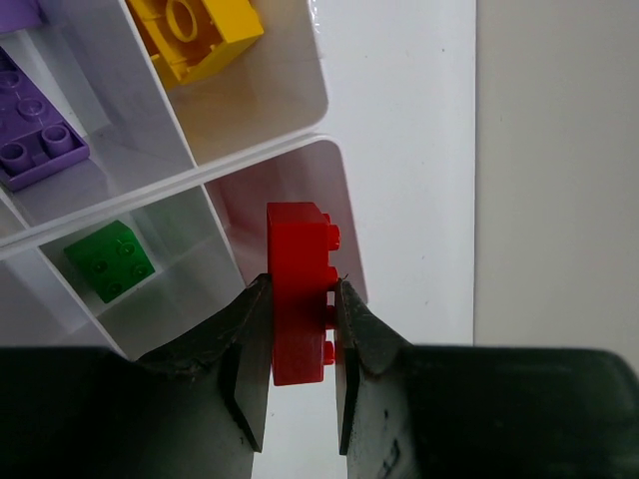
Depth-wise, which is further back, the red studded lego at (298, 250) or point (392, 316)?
Point (392, 316).
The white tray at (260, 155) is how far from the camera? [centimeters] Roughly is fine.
13 cm.
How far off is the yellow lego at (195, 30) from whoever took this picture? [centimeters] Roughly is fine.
13 cm.
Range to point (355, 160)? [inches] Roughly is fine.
14 in.
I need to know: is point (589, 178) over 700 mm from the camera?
No.
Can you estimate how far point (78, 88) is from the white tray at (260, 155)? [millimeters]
121 mm.
